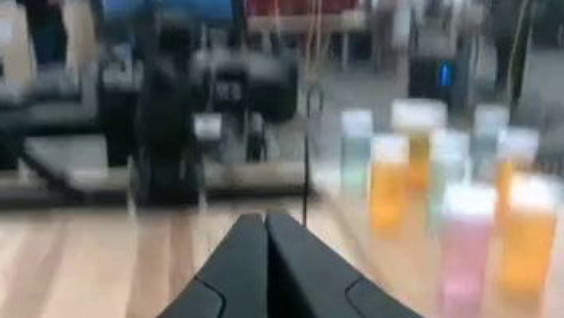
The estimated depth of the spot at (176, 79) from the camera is 0.579 meters.
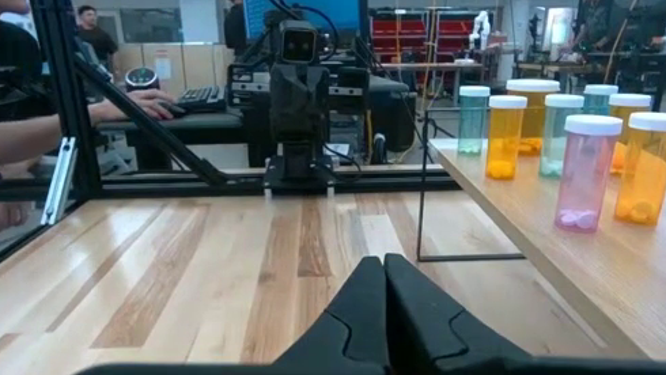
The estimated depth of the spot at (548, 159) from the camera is 0.343 meters.
